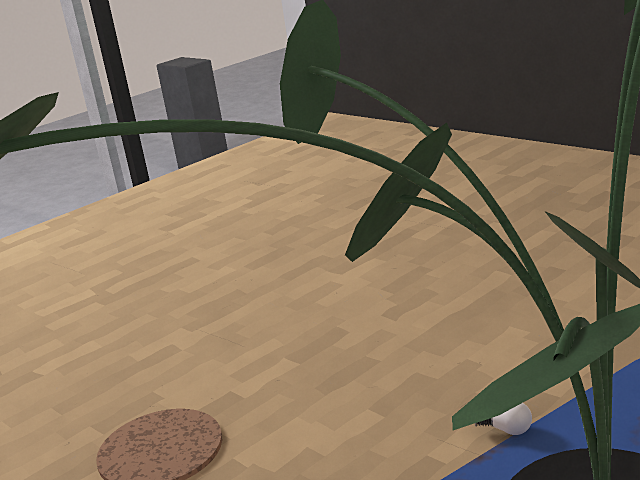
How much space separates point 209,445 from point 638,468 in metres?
0.306

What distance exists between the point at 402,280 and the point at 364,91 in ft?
1.301

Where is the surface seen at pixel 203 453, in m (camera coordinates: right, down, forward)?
(-0.080, 0.146, 0.616)

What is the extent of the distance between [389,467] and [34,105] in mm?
385

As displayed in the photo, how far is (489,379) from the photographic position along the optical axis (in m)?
0.657

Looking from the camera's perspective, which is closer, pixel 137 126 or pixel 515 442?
pixel 137 126

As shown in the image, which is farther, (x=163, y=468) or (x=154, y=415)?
(x=154, y=415)

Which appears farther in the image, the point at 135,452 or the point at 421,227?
the point at 421,227

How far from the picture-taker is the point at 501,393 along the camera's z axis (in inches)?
10.01

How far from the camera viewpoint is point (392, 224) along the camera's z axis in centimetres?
41.3

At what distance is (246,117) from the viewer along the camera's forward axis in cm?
453.1

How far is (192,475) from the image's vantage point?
60.2cm

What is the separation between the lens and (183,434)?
0.641m

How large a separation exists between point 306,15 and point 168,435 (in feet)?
1.036

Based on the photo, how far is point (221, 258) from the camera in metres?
0.932

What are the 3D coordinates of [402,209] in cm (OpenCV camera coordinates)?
(3.7, -1.4, 40.4)

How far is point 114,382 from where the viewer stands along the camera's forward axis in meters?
0.730
